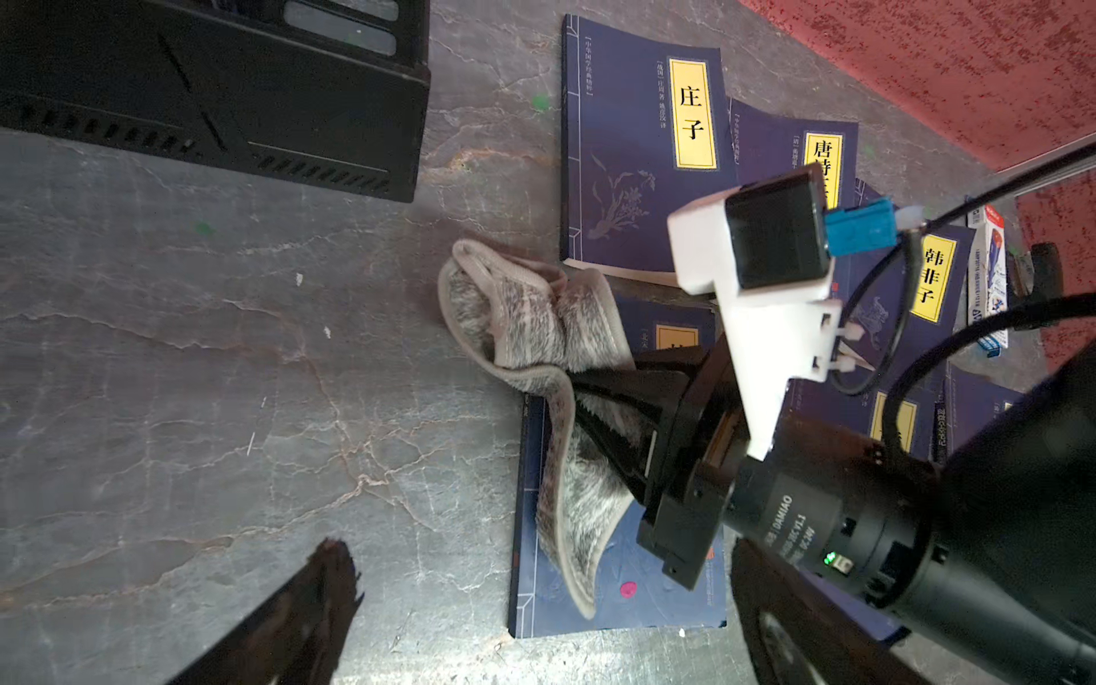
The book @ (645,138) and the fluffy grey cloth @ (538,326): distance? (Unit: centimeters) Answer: 18 cm.
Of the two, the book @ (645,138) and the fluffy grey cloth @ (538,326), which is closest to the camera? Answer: The fluffy grey cloth.
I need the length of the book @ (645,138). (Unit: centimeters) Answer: 19 cm.
